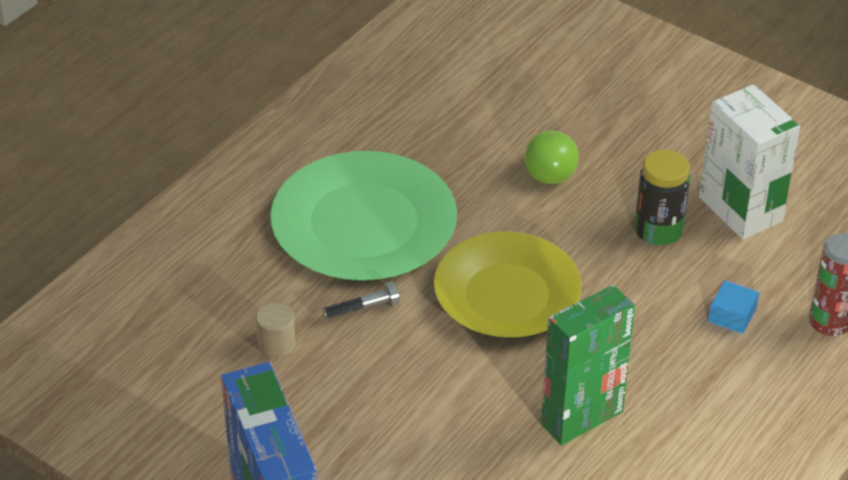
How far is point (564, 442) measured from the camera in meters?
2.364

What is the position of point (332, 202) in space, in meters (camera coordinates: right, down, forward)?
(-0.120, -0.049, 2.653)

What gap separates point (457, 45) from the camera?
9.490 ft

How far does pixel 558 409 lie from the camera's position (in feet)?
7.650

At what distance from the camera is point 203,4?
160.54 inches

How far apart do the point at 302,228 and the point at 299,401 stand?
28.8 cm

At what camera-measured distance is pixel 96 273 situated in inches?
100.92

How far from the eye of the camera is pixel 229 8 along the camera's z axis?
13.349 ft

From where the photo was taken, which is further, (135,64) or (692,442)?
(135,64)

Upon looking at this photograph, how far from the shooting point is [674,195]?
2537mm

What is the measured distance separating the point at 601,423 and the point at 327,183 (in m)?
0.530

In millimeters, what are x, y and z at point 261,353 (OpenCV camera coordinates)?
(-199, 139, 2467)

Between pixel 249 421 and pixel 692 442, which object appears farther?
pixel 692 442

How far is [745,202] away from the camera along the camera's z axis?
101.29 inches

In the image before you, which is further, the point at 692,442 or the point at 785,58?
the point at 785,58

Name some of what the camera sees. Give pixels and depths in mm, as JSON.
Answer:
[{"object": "jar", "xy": [662, 197], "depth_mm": 2538}]

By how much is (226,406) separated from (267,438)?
99mm

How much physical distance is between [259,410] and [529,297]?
0.503 metres
